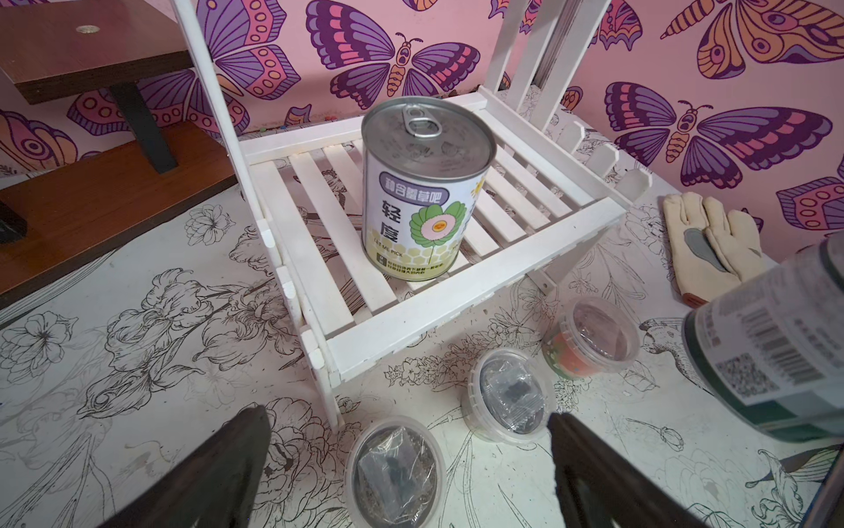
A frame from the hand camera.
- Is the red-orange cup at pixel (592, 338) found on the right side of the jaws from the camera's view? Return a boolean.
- True
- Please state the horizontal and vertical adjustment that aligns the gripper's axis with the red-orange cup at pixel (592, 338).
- Right 17.3 cm / down 10.0 cm.
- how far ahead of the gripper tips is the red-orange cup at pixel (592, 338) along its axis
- Approximately 15.3 cm.
